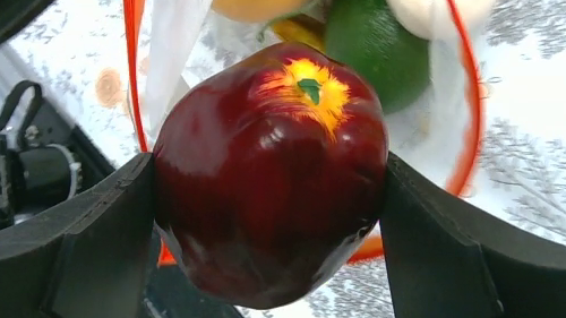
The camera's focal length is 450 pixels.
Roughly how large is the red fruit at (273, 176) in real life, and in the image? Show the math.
Physical size ~ 7.2 cm
Endpoints: (167, 242), (380, 110)
Apparent size = sqrt((380 - 167)**2 + (242 - 110)**2) = 251 px
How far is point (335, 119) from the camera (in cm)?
11.6
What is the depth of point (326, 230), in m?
0.112
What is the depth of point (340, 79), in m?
0.125
